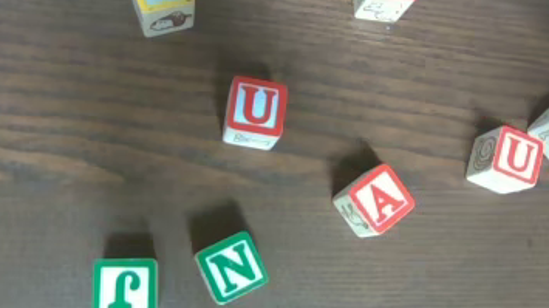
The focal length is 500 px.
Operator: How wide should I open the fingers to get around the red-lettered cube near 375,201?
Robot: Roughly 37 mm
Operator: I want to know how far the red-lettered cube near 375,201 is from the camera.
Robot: Roughly 277 mm
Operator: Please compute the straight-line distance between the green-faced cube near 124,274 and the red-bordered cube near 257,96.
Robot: Roughly 115 mm
